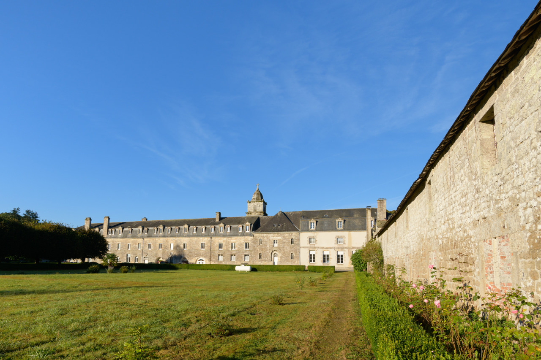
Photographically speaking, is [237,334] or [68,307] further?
[68,307]

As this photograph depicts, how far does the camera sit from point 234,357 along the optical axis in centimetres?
606

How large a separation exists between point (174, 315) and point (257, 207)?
148 ft

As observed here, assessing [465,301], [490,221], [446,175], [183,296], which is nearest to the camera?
[490,221]

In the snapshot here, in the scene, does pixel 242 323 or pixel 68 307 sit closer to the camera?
pixel 242 323

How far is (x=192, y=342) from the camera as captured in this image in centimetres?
696

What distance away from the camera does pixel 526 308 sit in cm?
432

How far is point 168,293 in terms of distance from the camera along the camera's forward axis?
50.6 feet

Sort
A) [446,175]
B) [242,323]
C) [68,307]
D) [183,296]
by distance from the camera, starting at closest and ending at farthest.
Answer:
1. [446,175]
2. [242,323]
3. [68,307]
4. [183,296]

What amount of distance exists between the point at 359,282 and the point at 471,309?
337 inches

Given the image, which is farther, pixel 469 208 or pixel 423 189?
pixel 423 189

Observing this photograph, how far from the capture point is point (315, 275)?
3200 centimetres

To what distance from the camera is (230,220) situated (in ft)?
173

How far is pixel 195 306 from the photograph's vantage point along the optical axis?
457 inches

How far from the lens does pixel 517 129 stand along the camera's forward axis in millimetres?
4457

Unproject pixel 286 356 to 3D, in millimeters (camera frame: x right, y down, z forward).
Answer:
(304, 3383, 6242)

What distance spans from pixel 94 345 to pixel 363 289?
25.9ft

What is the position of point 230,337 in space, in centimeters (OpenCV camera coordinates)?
(-92, 360, 745)

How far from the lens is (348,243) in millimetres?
43062

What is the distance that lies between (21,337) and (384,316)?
745 centimetres

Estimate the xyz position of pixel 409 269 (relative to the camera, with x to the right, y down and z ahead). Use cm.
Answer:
(524, 337, 1231)

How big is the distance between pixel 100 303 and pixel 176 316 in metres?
4.04

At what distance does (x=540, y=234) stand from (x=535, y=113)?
1483 millimetres
